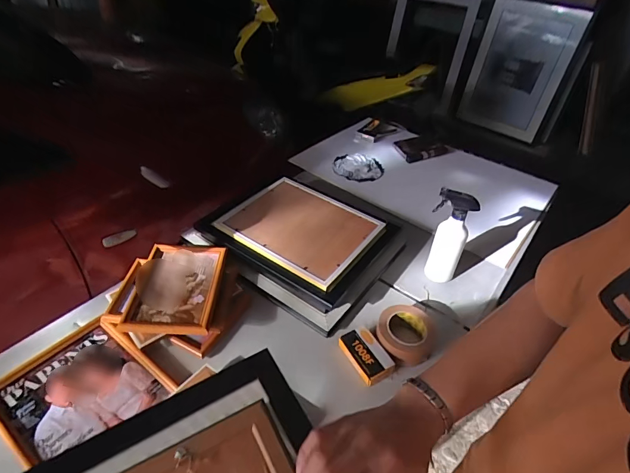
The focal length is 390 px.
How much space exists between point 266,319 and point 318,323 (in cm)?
11.2

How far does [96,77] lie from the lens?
3.729 feet

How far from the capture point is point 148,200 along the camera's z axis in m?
1.335

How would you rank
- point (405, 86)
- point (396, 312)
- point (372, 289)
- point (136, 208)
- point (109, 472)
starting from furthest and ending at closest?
point (405, 86)
point (136, 208)
point (372, 289)
point (396, 312)
point (109, 472)

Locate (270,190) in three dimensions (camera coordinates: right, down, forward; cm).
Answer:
(-12.2, -12.5, 106.1)

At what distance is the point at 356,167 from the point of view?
133.6 centimetres

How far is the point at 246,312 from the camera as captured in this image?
0.830m

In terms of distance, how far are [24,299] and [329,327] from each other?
3.328ft

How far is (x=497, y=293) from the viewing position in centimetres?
95.2

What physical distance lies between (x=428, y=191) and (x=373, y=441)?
3.574 ft

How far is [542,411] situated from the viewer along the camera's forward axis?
1.072ft

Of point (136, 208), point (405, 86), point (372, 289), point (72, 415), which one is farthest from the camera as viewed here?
point (405, 86)

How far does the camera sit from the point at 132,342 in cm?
75.3

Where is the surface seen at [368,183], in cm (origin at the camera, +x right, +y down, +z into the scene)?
(17.9, -17.5, 129.5)

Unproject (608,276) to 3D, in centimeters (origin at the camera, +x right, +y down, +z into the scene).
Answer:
(21.6, 3.0, 28.7)

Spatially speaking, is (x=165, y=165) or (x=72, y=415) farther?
(x=165, y=165)

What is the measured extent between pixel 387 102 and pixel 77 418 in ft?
7.361

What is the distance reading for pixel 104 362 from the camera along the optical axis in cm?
73.8

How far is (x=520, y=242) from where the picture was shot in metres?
1.089

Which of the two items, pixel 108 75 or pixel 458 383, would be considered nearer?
pixel 458 383

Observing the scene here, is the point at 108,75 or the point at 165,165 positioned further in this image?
the point at 165,165

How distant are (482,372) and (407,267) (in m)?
0.587

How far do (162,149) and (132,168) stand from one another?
9.02 inches
